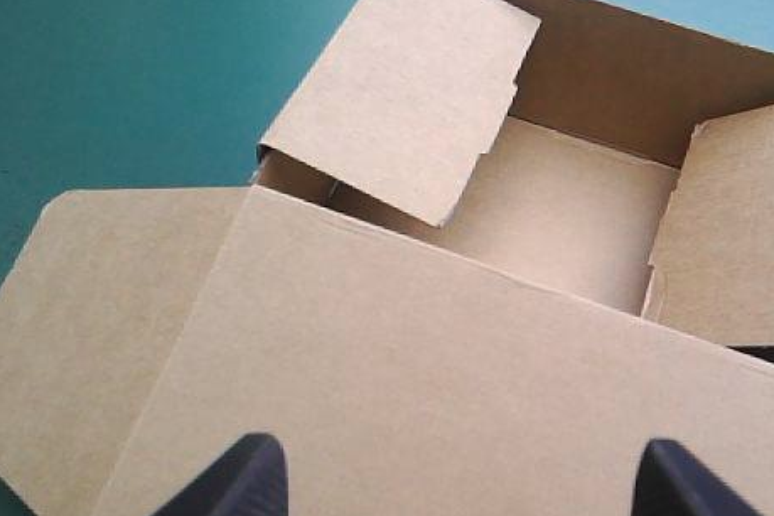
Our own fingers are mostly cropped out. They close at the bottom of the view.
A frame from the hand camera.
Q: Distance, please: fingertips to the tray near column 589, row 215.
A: 0.389 metres.
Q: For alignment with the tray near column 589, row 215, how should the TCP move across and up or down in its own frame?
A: 0.079 metres right / 0.068 metres down.
